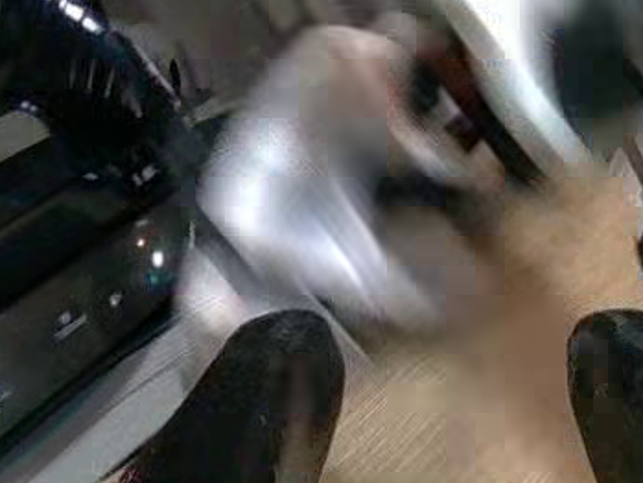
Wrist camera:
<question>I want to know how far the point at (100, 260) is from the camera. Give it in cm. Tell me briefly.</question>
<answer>65.5 centimeters.</answer>
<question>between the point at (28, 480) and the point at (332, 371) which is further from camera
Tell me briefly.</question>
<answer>The more distant is the point at (28, 480).</answer>
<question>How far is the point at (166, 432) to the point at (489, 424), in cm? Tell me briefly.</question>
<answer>They're about 23.0 centimeters apart.</answer>
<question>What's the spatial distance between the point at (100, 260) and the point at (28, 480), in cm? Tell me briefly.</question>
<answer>Roughly 19.4 centimeters.</answer>
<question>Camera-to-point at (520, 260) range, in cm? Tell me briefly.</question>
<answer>It's roughly 31.4 centimeters from the lens.</answer>
